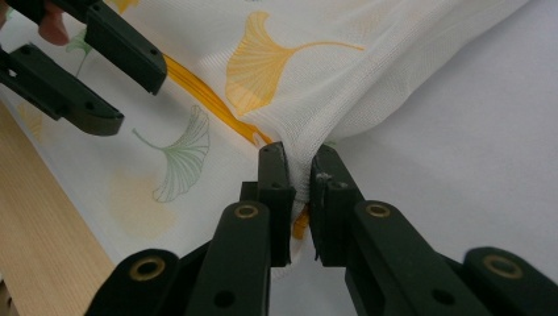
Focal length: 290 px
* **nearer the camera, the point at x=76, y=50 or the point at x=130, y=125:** the point at x=130, y=125
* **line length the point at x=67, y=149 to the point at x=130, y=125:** 5.1 cm
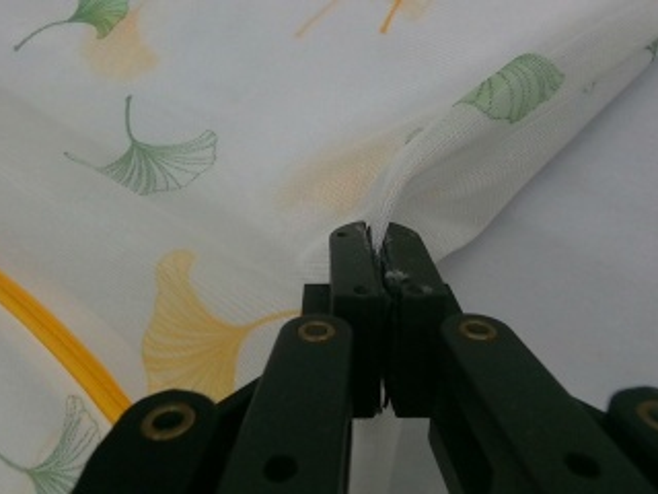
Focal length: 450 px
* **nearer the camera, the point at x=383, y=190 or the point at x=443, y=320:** the point at x=443, y=320
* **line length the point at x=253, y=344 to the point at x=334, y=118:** 8.8 cm
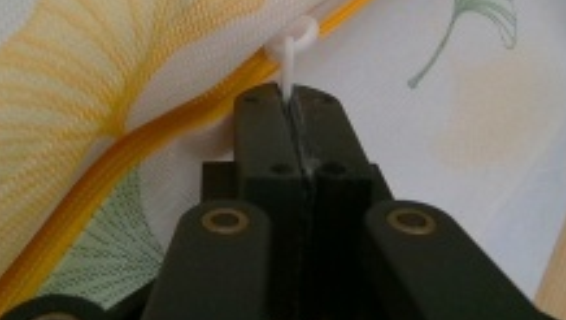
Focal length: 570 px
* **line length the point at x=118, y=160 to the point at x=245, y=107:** 2.5 cm
